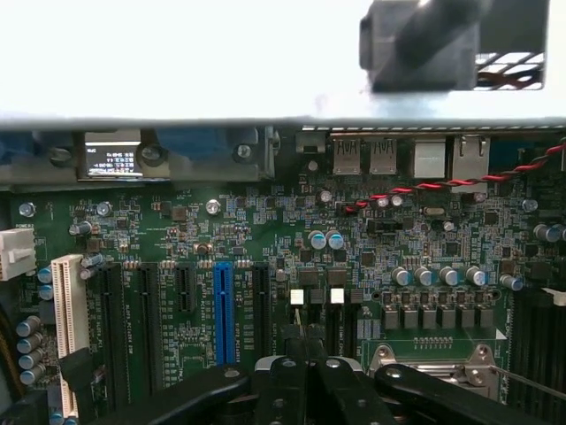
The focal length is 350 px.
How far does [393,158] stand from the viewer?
0.553 feet

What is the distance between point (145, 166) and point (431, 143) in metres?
0.127

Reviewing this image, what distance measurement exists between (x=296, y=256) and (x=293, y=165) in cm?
4.9

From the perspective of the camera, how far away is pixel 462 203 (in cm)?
18.7

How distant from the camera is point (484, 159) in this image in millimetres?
157

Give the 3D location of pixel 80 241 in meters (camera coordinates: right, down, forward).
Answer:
(-0.110, 0.013, 0.189)

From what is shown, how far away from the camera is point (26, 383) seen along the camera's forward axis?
7.41 inches

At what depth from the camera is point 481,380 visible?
0.191 m

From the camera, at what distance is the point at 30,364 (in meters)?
0.187

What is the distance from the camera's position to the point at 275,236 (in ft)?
0.619

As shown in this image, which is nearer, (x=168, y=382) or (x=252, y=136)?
(x=252, y=136)

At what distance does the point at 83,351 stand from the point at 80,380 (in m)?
0.014

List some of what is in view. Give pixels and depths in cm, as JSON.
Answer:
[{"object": "motherboard", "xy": [265, 240], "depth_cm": 18.9}]

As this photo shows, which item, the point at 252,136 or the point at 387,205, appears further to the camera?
the point at 387,205

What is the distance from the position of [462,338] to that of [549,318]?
49mm

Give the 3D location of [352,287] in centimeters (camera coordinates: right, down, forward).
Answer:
(3.9, 3.9, 19.1)

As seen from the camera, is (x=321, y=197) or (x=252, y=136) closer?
(x=252, y=136)

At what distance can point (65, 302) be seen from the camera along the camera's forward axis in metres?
0.180
